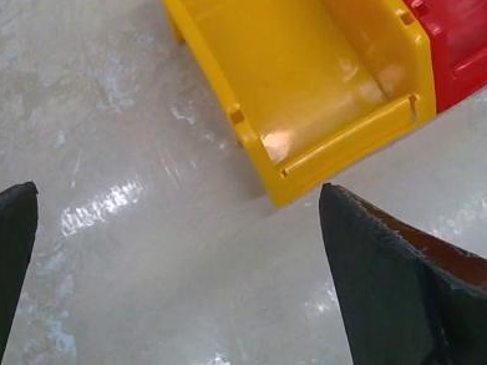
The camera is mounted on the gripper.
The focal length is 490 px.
What is the depth gap between the gripper fingertips and the yellow bin near (313, 54), along the approach direction only?
1) 19.2 cm
2) 4.4 cm
3) 40.1 cm
4) 9.2 cm
1
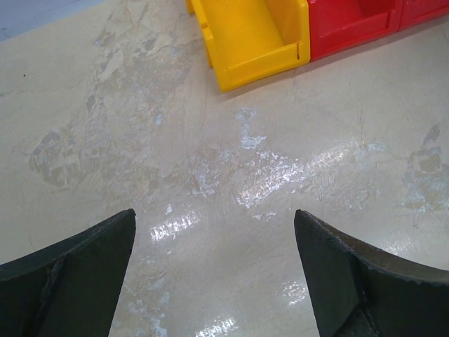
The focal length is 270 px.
What is the depth gap between the gripper fingertips and the yellow bin near (256, 38), along the approach direction only?
1) 31.0 cm
2) 19.9 cm
1
